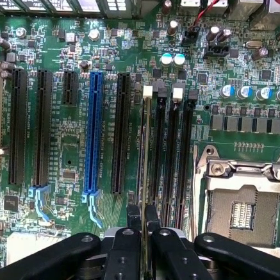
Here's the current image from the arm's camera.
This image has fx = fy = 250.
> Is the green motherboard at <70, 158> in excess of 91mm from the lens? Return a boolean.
True
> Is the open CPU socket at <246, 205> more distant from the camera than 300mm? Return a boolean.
False
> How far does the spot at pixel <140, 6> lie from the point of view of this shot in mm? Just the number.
180
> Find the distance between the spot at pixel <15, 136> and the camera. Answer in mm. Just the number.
185
